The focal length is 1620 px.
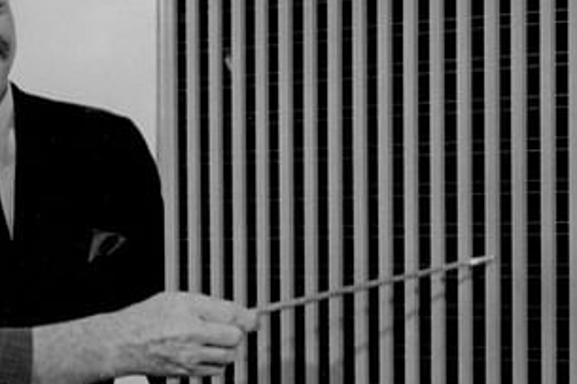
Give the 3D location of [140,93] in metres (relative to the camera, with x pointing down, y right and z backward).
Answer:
(-0.33, -0.50, -5.43)

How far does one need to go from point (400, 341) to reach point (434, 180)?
1.14 ft

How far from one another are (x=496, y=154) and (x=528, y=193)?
0.33 ft

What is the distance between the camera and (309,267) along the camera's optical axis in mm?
3450

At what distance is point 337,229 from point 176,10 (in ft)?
2.11

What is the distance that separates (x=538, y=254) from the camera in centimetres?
323

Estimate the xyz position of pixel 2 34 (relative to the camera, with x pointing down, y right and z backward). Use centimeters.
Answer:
(-44, -80, -449)

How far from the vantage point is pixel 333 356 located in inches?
135

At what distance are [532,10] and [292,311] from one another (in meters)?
0.81

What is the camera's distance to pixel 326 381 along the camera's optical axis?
11.4ft

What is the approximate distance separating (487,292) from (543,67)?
0.46m

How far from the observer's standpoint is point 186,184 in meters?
3.61

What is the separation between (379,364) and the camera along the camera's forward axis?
3.39m

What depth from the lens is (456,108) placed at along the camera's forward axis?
330 cm

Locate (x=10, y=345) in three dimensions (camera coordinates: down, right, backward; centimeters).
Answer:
(30, -55, -316)

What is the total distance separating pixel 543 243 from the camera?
3.20 meters

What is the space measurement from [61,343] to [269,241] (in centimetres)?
55

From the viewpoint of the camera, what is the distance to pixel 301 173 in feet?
11.5
